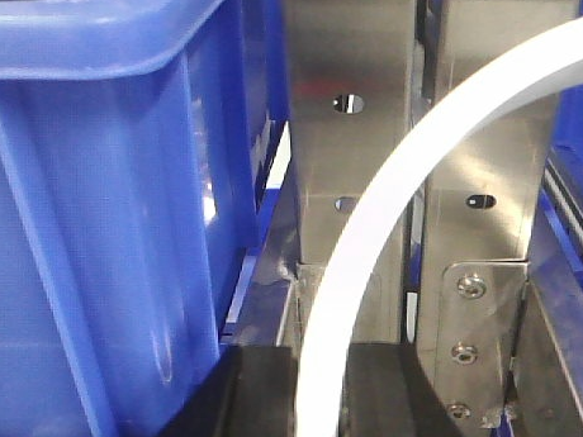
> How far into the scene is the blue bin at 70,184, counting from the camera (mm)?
It's 196 mm away.
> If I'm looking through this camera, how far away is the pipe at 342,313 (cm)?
The pipe at 342,313 sits about 10.6 cm away.
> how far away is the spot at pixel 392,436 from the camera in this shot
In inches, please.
3.4 in from the camera.
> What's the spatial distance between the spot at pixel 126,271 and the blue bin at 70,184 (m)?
I get 0.036 m.
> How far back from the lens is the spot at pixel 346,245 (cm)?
Depth: 11.2 cm.
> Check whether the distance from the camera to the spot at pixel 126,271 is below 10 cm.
No.
